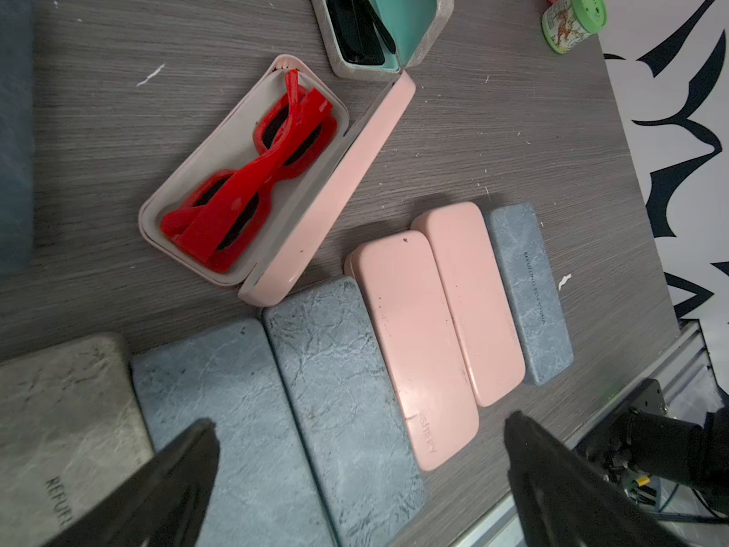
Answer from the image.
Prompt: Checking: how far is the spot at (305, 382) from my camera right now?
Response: 18.6 cm

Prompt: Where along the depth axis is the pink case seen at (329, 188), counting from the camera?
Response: 15.4 cm

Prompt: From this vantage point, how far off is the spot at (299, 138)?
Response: 21.3 cm

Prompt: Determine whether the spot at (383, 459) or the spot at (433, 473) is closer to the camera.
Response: the spot at (383, 459)

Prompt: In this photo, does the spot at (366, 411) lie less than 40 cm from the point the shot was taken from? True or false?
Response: true

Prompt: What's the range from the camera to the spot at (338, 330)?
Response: 19.8 cm

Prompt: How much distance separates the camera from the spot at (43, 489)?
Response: 12.6 cm

